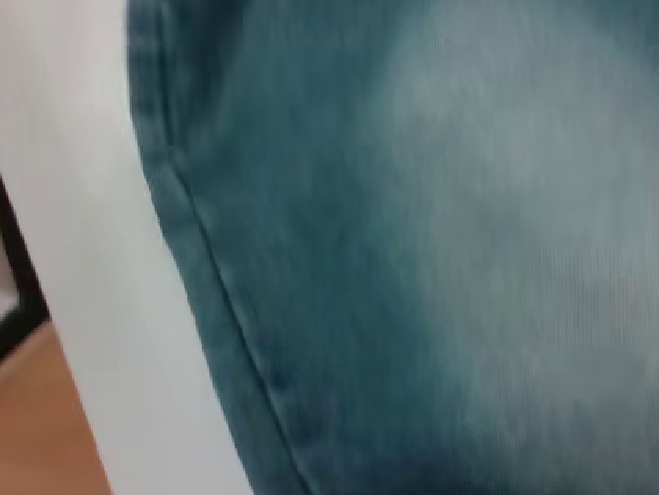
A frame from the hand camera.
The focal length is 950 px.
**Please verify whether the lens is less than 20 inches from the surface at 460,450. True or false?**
true

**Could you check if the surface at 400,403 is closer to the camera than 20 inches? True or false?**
true

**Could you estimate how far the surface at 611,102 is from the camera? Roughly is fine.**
Looks like 11 inches.

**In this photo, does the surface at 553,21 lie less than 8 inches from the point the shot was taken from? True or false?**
false

